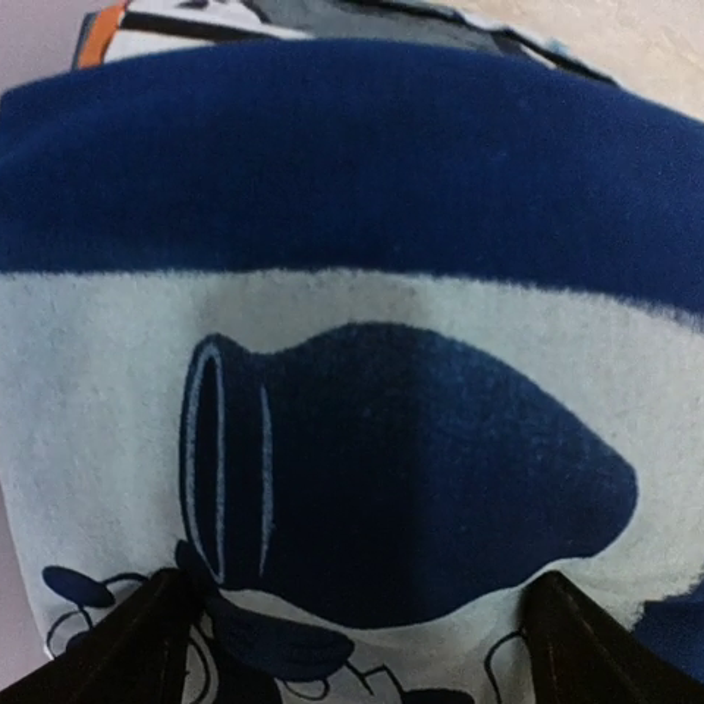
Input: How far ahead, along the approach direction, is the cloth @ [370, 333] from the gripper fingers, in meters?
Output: Around 0.016 meters
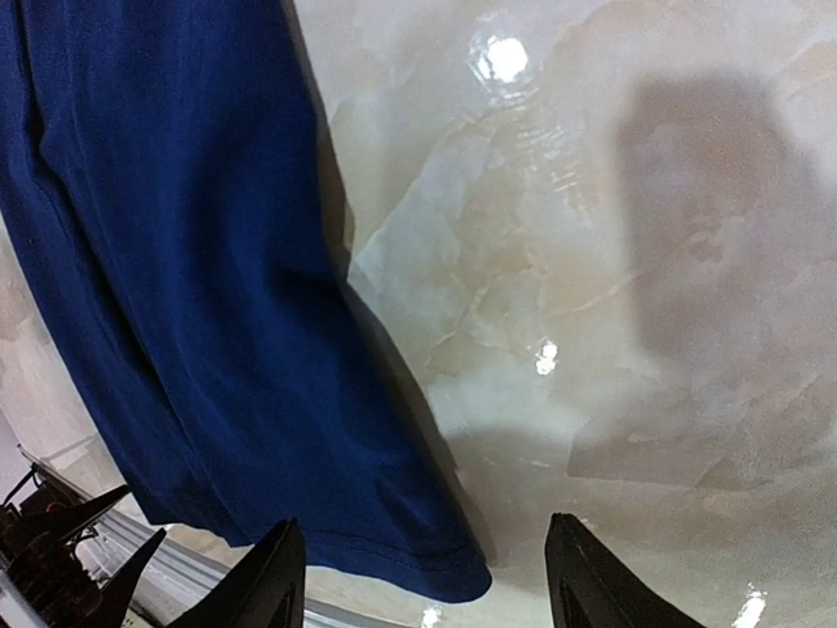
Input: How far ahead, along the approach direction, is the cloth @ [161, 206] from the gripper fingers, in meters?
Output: Around 0.059 meters
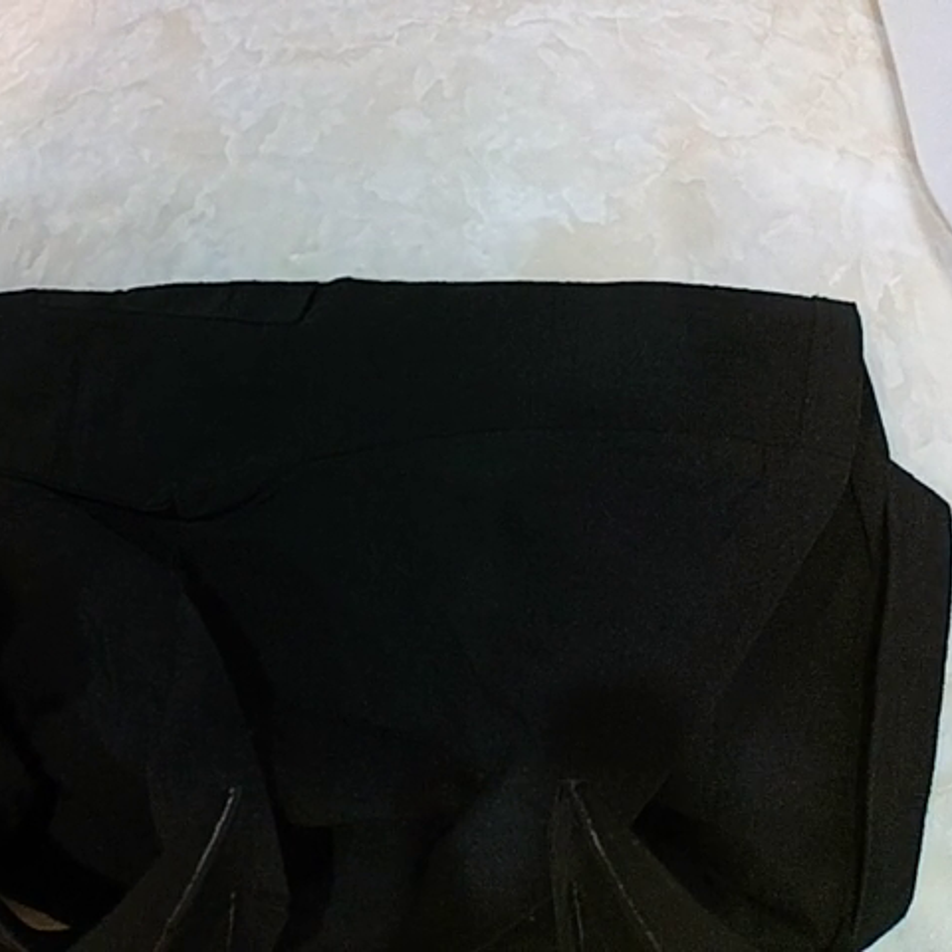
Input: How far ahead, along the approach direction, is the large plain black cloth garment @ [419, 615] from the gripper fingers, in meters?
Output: Around 0.108 meters
